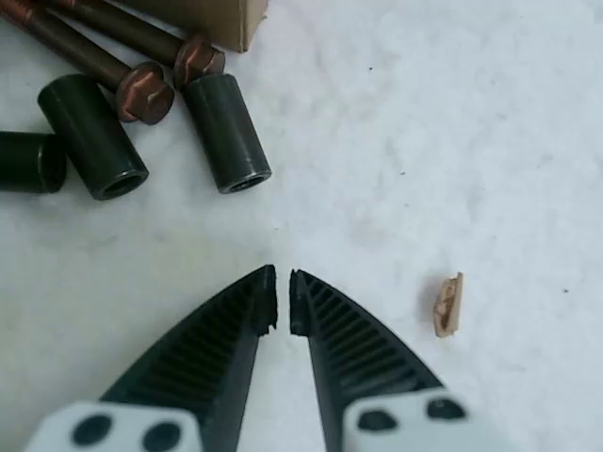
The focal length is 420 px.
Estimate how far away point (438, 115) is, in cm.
15.4
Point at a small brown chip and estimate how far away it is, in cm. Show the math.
Position in the image: (449, 303)
Edges: (443, 337), (451, 277)
Span in the image = √((451 - 443)² + (337 - 277)²) = 61 px
Physical span ≈ 2.0 cm
Depth = focal length · physical span / span in the image = 420 · 2.0 / 61 = 13.8 cm
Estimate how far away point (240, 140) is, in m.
0.129
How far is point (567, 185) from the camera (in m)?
0.158
